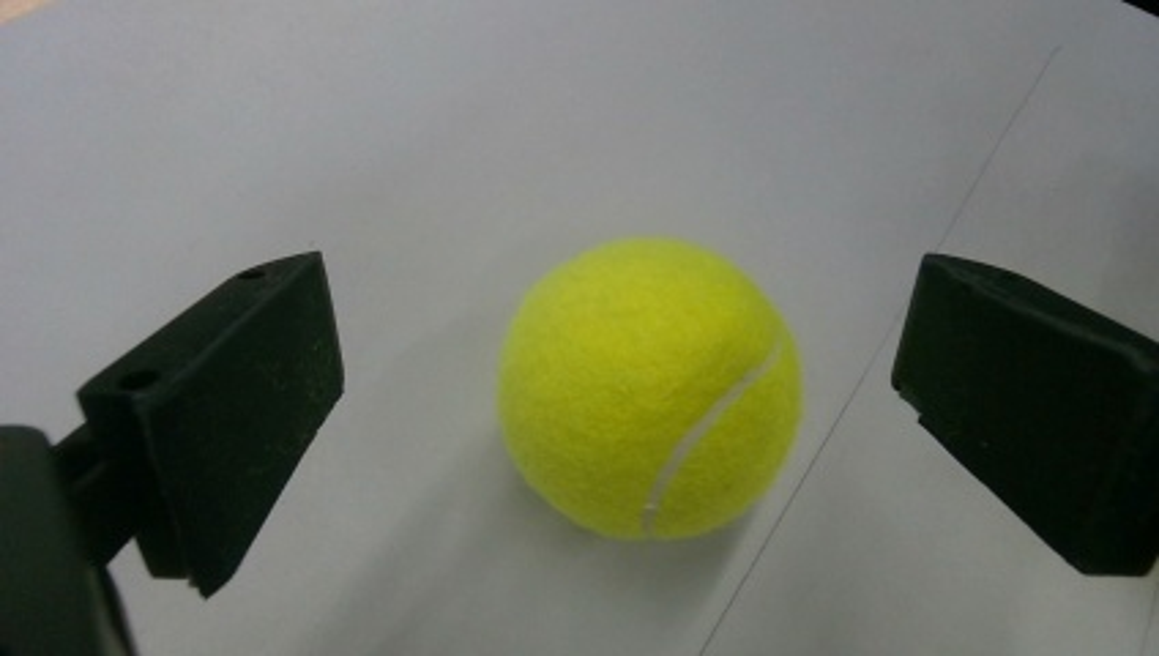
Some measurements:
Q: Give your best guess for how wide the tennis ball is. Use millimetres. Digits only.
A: 60
